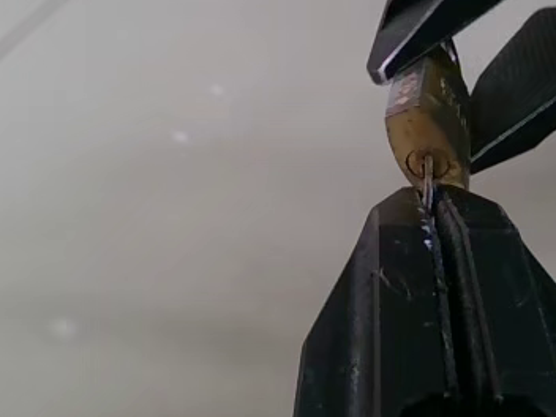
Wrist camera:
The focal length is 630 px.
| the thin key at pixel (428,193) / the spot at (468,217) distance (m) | 0.017 |
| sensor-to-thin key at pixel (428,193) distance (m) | 0.093 |
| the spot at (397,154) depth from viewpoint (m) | 0.109 |
